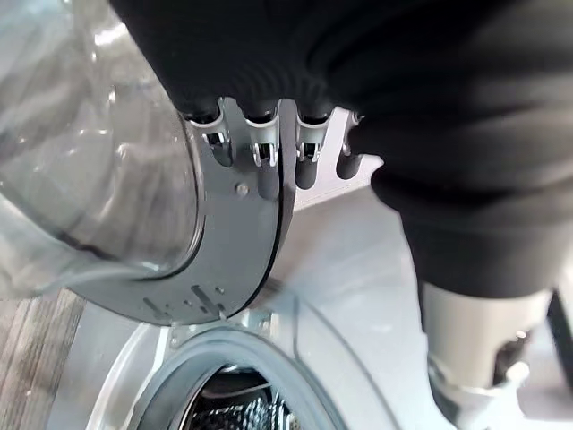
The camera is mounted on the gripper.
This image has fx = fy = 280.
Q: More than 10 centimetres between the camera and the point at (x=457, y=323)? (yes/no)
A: no
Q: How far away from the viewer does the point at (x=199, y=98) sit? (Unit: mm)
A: Close to 89 millimetres.
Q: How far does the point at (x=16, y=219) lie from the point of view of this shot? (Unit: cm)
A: That's 22.8 centimetres.
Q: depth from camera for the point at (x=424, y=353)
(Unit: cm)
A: The camera is 20.6 centimetres from the point at (x=424, y=353).
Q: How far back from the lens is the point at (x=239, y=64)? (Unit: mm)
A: It's about 70 millimetres away.
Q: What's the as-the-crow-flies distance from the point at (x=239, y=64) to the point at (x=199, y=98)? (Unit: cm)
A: Just about 2.4 centimetres.
